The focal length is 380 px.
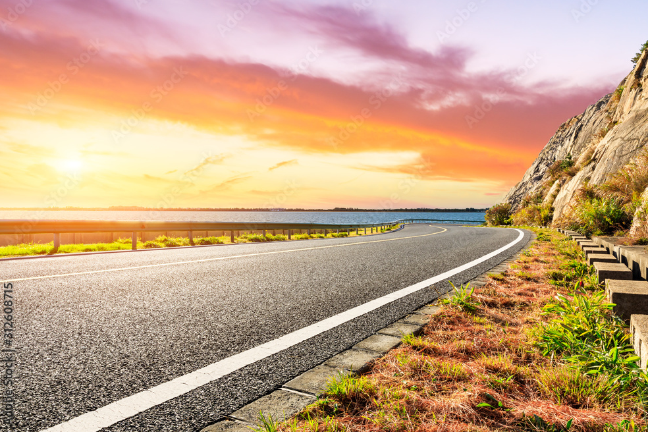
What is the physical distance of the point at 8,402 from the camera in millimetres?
2123

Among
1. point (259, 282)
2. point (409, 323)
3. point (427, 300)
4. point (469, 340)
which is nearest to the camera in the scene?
point (469, 340)

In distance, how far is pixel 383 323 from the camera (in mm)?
3747

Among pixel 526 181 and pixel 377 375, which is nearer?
pixel 377 375

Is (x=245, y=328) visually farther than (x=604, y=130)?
No

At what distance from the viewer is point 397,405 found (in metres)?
2.07

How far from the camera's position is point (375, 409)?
81.9 inches

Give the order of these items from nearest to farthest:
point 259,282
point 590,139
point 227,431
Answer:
1. point 227,431
2. point 259,282
3. point 590,139

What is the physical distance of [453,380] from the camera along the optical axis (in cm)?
241

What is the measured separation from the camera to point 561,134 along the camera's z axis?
214 feet

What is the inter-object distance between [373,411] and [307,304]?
2.43 m

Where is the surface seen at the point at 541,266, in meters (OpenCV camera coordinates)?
(4.09, 0.95, 7.12)

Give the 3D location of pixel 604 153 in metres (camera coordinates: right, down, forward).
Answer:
(12.03, -2.67, 16.26)

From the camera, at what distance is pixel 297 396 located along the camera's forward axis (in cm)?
223

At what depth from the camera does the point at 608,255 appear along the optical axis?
5495 millimetres

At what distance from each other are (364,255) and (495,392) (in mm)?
6924

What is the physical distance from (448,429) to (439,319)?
1.98 metres

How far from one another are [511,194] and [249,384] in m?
82.4

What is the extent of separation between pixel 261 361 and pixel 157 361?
75 cm

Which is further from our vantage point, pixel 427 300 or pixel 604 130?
pixel 604 130

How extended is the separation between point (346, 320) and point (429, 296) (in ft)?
5.14

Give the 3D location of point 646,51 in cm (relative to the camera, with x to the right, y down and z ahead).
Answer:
(1970, -1003, 2316)

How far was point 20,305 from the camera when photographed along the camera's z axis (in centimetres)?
411
